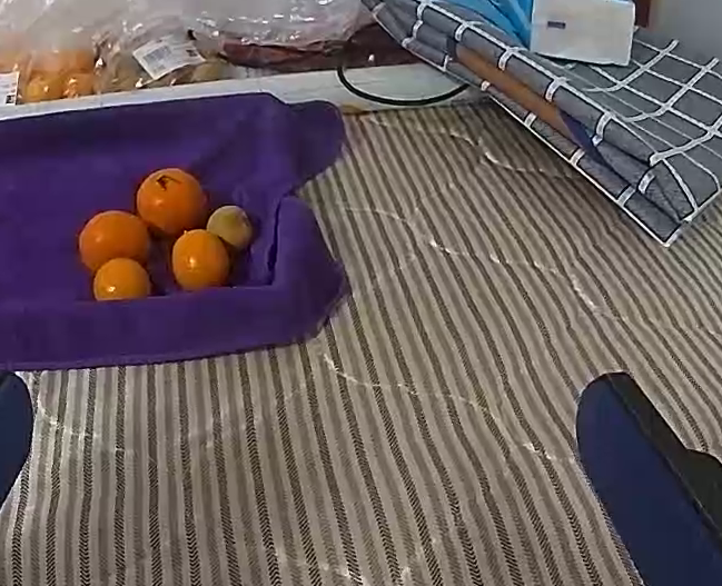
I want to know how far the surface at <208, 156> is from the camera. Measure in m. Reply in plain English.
Looking through the camera, the surface at <208, 156> is about 0.451 metres away.
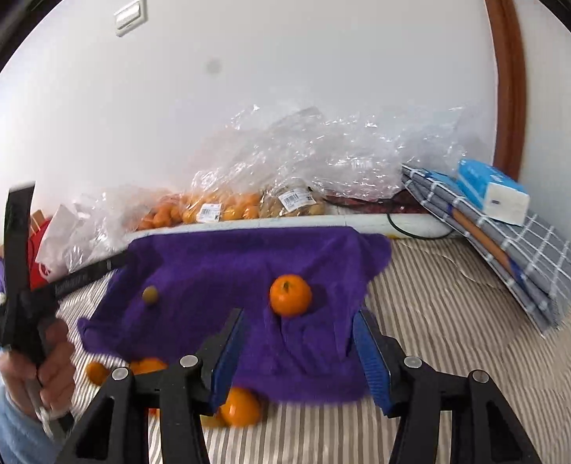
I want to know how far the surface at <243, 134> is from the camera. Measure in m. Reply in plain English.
Looking through the camera, the surface at <243, 134> is about 0.446 metres away.
